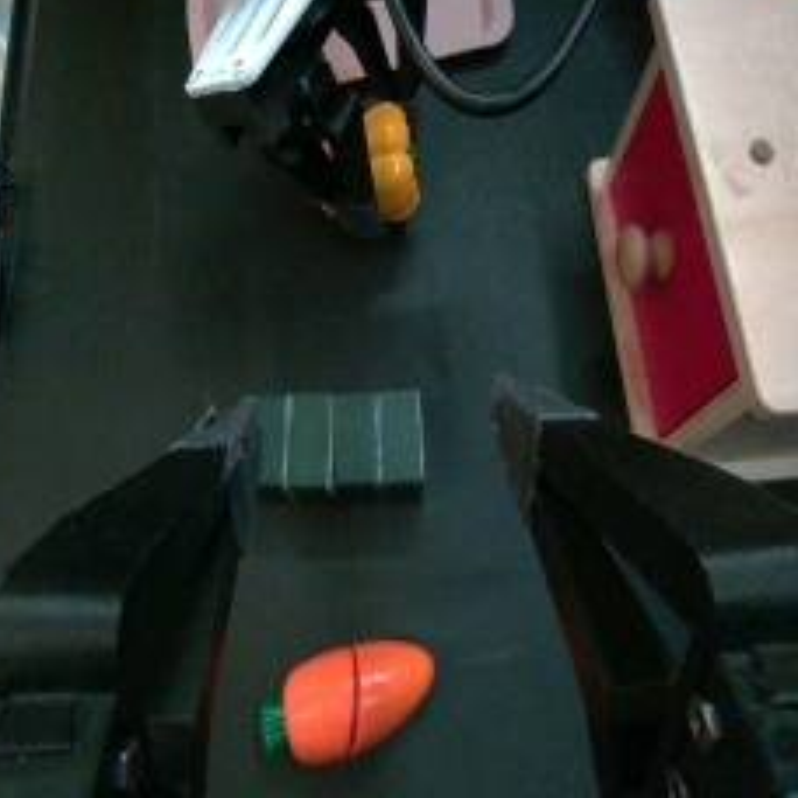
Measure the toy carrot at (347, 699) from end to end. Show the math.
Physical span ≈ 7.9 cm
Edges: (265, 741), (431, 658)
Span in the image = √((431 − 265)² + (741 − 658)²) = 186 px
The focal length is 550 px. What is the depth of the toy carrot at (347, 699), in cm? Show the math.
Distance = focal length × physical span ÷ span in the image = 550 × 7.9 ÷ 186 = 23.4 cm
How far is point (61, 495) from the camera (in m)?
0.316
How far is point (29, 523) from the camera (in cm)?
31.3
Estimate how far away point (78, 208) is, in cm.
37.5
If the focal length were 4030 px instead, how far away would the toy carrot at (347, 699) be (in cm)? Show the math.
Distance = focal length × physical span ÷ span in the image = 4030 × 7.9 ÷ 186 = 171.2 cm
